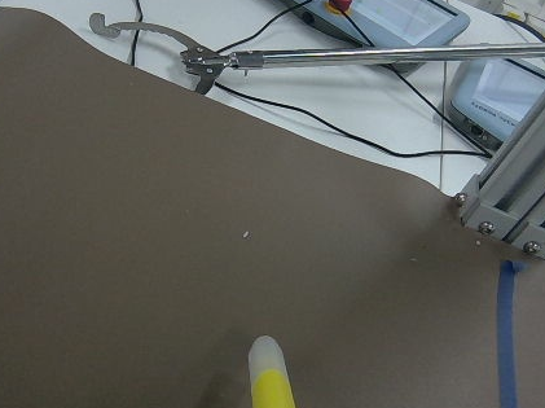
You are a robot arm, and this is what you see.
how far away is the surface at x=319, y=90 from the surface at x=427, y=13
27.2 centimetres
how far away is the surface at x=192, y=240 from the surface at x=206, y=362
7.3 centimetres
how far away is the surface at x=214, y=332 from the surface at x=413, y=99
52.5 centimetres
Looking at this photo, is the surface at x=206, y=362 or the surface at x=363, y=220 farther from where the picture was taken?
the surface at x=363, y=220
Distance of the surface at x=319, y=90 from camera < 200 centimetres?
yes
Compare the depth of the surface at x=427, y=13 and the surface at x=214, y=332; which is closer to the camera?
the surface at x=214, y=332
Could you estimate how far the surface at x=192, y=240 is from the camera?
32.8 centimetres
